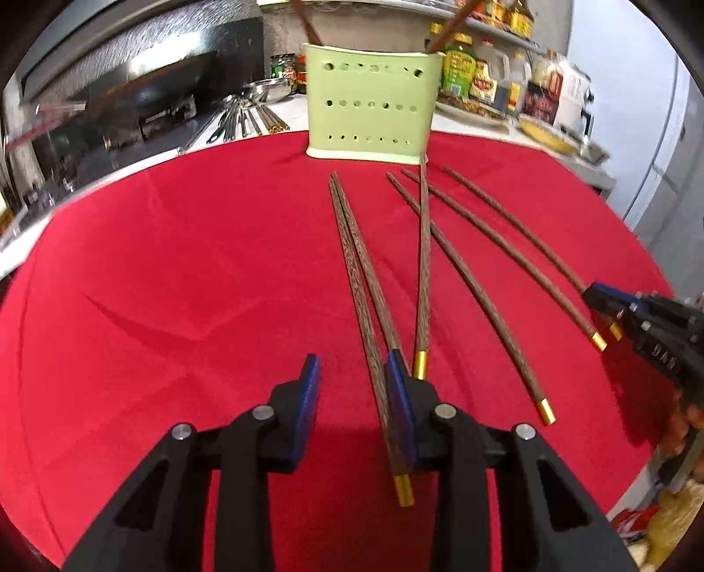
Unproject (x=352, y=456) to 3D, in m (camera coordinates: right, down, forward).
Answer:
(0.001, 0.072, 0.107)

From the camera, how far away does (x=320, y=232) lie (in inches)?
7.68

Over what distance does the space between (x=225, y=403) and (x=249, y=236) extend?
124 millimetres

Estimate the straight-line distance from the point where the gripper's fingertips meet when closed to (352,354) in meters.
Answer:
0.009

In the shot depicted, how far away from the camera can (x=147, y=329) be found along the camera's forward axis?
0.453 ft

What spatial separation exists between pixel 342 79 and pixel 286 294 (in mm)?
218

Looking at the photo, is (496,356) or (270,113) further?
(270,113)

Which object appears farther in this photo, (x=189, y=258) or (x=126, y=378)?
(x=189, y=258)

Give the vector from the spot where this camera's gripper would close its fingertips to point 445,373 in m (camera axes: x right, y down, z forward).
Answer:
(0.050, 0.006, 0.001)

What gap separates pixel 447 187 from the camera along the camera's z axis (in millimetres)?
248

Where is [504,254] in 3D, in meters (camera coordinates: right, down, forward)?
(0.123, -0.034, 0.192)

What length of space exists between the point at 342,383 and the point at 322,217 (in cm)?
13.1

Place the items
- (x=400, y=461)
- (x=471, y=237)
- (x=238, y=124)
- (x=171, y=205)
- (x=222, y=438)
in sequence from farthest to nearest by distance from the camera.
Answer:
1. (x=238, y=124)
2. (x=171, y=205)
3. (x=471, y=237)
4. (x=400, y=461)
5. (x=222, y=438)

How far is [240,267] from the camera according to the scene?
17.2 cm

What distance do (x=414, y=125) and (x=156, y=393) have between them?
0.32 meters

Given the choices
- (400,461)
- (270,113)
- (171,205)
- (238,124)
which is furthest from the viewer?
(270,113)

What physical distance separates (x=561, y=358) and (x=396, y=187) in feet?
0.66

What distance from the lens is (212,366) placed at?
0.13 m

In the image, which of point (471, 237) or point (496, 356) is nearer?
point (496, 356)

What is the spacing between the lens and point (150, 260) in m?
0.17

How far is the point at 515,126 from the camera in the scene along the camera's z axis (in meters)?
0.54

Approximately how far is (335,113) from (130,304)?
0.26 meters

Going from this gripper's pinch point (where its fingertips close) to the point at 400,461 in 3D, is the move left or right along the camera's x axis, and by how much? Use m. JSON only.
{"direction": "right", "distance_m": 0.022}

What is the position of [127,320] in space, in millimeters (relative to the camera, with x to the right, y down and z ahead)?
(-155, 17, 141)

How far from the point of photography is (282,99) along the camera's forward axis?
0.52m

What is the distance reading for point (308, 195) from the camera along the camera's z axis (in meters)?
0.23

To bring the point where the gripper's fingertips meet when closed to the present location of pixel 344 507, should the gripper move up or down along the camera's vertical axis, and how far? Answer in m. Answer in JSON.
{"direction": "down", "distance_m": 0.057}
